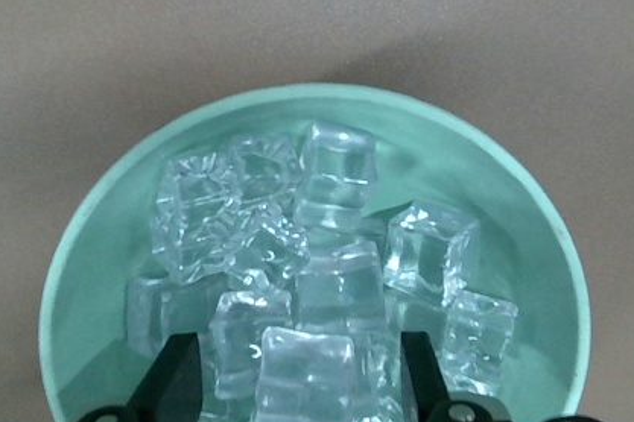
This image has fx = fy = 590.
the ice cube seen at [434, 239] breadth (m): 0.03
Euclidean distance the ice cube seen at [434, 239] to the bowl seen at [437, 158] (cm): 3
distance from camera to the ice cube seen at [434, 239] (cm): 18
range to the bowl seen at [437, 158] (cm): 17
